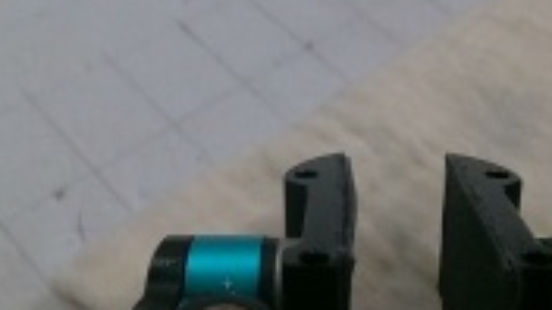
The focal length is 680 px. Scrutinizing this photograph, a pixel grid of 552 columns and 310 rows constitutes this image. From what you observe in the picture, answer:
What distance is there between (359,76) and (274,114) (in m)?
0.024

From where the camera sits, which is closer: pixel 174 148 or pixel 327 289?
pixel 327 289

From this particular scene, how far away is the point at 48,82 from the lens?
154mm

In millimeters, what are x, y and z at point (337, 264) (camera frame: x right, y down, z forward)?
(7, 12, 75)

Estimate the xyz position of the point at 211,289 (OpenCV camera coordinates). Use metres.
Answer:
(-0.008, 0.016, 0.082)

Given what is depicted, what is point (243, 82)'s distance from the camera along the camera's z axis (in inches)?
6.26

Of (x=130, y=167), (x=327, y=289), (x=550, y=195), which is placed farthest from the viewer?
(x=130, y=167)

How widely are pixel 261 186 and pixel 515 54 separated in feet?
0.206

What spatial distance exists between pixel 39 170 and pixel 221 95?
0.042 metres

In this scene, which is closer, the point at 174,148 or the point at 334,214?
the point at 334,214

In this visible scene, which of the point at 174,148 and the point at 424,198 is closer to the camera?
the point at 424,198

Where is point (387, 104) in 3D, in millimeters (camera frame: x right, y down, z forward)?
(24, -11, 147)

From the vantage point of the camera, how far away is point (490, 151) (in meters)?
0.128

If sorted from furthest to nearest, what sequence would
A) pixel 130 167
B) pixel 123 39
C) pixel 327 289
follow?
pixel 123 39, pixel 130 167, pixel 327 289

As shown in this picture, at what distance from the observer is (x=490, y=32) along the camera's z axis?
160mm

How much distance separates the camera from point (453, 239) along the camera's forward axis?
0.310 feet

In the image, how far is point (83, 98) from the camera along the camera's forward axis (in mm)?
152

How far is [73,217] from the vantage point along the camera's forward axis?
134mm

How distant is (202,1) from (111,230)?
69 mm

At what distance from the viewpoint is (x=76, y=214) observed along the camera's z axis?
13.4 cm

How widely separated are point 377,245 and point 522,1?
8.5 cm

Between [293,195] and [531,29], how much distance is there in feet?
0.291

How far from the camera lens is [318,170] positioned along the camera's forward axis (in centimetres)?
9.6
